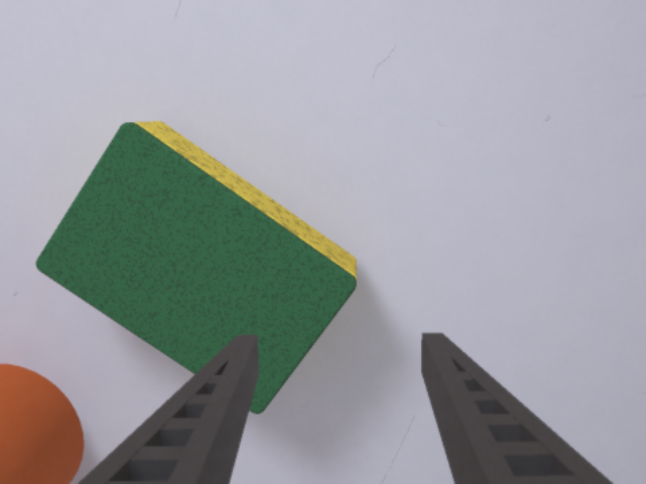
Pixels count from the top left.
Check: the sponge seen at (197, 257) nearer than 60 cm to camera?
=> yes
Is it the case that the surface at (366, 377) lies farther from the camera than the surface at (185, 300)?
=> yes
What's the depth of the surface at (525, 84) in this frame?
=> 24.0 cm
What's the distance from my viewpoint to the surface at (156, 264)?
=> 22.4 cm
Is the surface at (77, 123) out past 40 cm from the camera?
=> no
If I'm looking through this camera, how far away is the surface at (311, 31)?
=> 24.1 cm
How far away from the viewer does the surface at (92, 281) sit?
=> 22.6 cm
